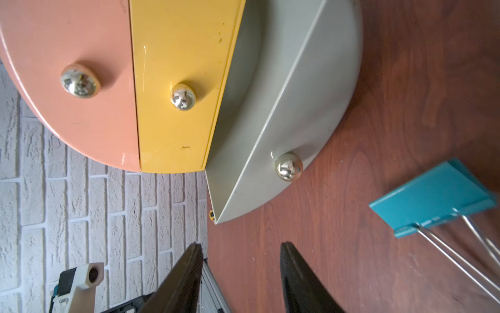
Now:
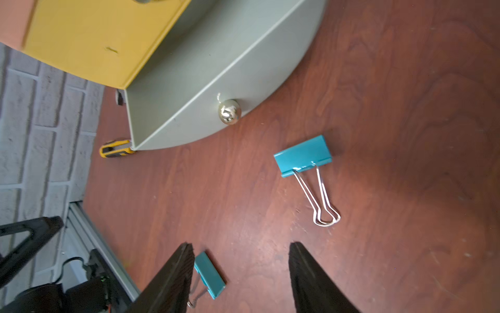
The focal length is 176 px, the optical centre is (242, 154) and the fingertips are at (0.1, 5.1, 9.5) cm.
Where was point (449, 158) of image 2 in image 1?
out of view
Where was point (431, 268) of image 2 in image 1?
out of view
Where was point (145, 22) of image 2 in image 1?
[196, 120]
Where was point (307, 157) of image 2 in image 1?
[437, 202]
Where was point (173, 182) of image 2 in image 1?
[265, 242]
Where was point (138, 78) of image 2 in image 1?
[212, 155]
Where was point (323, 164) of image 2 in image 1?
[477, 210]
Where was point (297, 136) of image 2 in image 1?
[403, 167]
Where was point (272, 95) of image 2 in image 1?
[341, 124]
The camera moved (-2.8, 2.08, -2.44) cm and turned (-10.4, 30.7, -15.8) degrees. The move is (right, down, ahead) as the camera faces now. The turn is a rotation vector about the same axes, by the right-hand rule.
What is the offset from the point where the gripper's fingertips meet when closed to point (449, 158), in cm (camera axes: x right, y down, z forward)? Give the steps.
Same point in image 1: out of view, so can't triangulate
Depth by eye ≈ 13.4 cm
Right of the camera = (x - centre x) · depth / focal length = (449 - 242) · 13.4 / 176 = 15.8 cm
Down from the camera = (y - centre y) · depth / focal length = (158 - 154) · 13.4 / 176 = 0.3 cm
From the fingertips = (right, down, depth) - fingertips = (15.8, 0.3, 13.4) - (0.1, 5.1, 9.5) = (15.7, -4.8, 3.9) cm
If I closed now, would that point be between the fingertips? no
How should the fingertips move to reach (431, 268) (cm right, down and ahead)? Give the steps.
Same point in image 1: out of view, so can't triangulate
Depth by eye ≈ 13.5 cm
Right of the camera ≈ 14.6 cm
Down from the camera ≈ 8.2 cm
From the fingertips = (right, down, depth) - fingertips = (14.6, 8.2, 13.5) - (0.1, 5.1, 9.5) = (14.5, 3.1, 4.0) cm
If I closed now, would that point be between the fingertips? no
